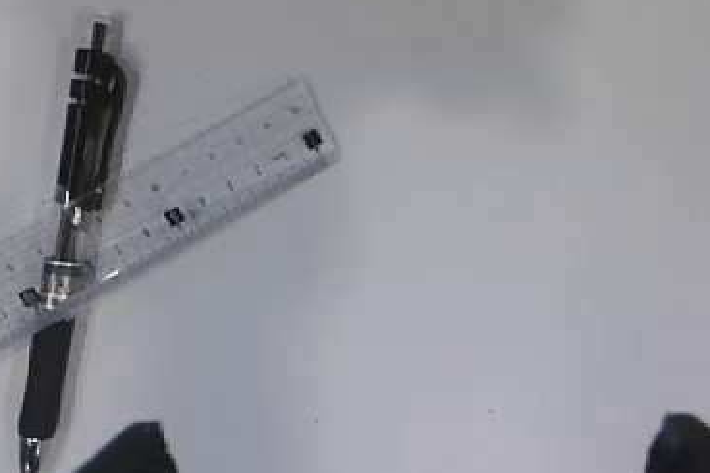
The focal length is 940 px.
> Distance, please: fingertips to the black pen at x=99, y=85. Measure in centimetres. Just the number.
21.1
